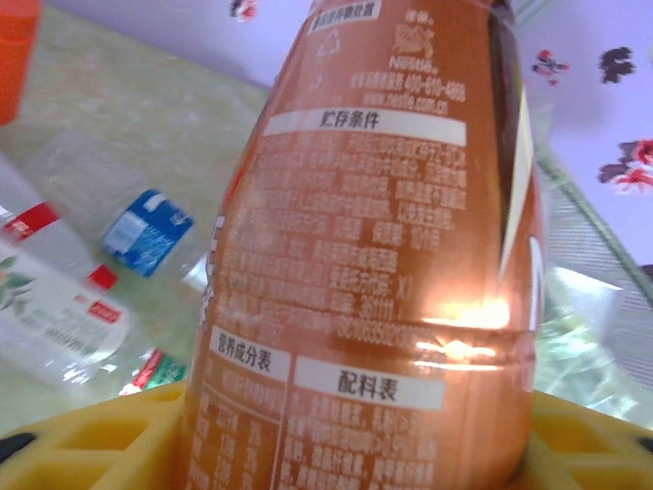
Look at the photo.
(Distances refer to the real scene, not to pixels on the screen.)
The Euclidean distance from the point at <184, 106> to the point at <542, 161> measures 41.3 cm.
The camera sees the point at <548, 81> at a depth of 69.7 cm.
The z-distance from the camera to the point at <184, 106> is 50.3 cm.
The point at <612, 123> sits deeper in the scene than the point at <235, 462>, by 57.5 cm.
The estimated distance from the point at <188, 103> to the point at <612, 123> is 64.4 cm.
